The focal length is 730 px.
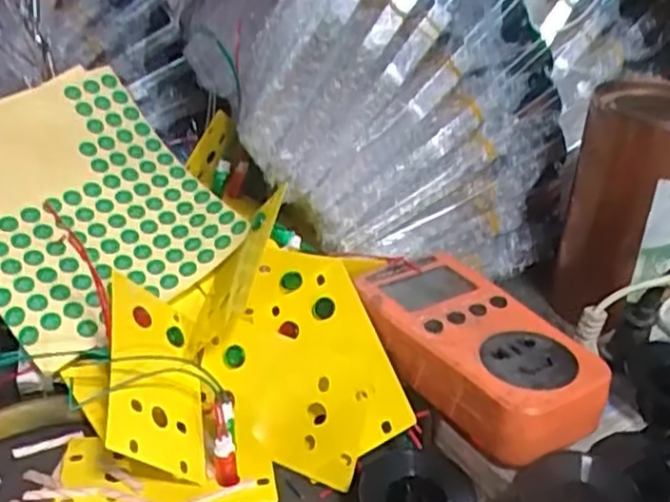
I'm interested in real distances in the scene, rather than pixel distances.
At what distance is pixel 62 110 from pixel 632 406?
0.36m

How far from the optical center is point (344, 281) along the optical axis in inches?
14.43

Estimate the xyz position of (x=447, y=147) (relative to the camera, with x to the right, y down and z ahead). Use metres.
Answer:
(0.068, -0.062, 0.437)

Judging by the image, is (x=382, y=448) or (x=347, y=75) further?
(x=347, y=75)

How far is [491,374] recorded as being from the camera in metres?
0.31

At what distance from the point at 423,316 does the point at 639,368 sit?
4.34 inches

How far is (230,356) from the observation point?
0.36 metres

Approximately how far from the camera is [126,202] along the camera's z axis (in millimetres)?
418

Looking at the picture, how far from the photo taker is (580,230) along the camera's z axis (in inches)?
18.11

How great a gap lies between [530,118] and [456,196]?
0.07m

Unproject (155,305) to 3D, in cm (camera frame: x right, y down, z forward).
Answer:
(-9.1, 2.8, 37.3)

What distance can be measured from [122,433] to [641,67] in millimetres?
465

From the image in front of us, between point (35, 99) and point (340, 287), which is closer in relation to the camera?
point (340, 287)

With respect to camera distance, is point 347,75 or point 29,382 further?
point 347,75

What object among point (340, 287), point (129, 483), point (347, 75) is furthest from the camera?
point (347, 75)

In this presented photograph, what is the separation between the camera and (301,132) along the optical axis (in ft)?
1.36

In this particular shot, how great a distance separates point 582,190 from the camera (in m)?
0.45

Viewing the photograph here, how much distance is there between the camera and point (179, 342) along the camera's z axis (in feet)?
1.24

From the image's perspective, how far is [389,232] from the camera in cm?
44.1

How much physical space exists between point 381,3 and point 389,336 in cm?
19.1

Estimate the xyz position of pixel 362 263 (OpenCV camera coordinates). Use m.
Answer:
(0.014, 0.007, 0.384)

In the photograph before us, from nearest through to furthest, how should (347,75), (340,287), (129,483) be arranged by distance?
1. (129,483)
2. (340,287)
3. (347,75)

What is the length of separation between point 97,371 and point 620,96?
33.3 centimetres
